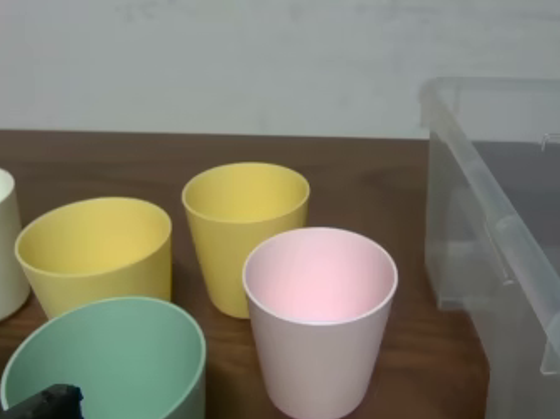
<question>Always grabbing the rightmost remaining item in view, which of the pink cup located at (x=320, y=269) or the mint cup located at (x=122, y=349) gets picked second?</question>
<answer>The mint cup.</answer>
<question>If this photo were printed and then turned round through a half circle, which side would the mint cup located at (x=122, y=349) be on, left or right?</question>
<answer>Right.</answer>
